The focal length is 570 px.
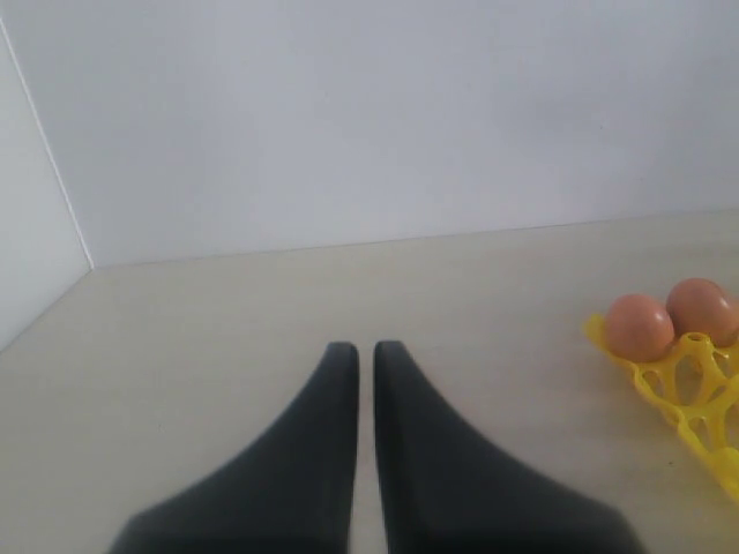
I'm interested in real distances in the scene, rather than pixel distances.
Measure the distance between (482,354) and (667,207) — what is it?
13.97 inches

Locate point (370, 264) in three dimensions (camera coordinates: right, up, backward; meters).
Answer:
(0.002, -0.015, -0.617)

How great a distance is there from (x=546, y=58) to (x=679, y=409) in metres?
0.367

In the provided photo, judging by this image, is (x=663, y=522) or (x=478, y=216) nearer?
(x=663, y=522)

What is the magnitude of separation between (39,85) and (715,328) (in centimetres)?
63.7

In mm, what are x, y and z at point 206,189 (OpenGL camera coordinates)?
(-180, 69, -635)

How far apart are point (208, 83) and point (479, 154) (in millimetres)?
294

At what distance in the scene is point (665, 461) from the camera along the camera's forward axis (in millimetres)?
335

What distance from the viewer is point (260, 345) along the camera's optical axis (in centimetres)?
48.8

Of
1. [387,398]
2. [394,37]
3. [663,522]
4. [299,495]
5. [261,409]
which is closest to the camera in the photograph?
[299,495]

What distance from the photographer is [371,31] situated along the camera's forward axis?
561 mm

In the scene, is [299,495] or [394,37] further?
[394,37]

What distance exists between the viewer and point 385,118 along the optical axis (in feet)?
1.969

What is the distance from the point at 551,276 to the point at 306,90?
0.308m

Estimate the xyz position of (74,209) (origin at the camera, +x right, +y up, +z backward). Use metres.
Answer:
(-0.330, 0.047, -0.646)

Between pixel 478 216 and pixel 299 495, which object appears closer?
pixel 299 495

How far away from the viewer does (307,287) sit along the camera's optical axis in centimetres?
57.8

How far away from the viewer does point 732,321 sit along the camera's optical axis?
381 millimetres

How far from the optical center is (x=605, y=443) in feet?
1.154

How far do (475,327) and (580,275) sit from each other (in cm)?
13.8

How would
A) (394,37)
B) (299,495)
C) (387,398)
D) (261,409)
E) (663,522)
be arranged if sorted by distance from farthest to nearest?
(394,37)
(261,409)
(663,522)
(387,398)
(299,495)

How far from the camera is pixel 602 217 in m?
0.661

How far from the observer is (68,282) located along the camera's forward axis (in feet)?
2.089
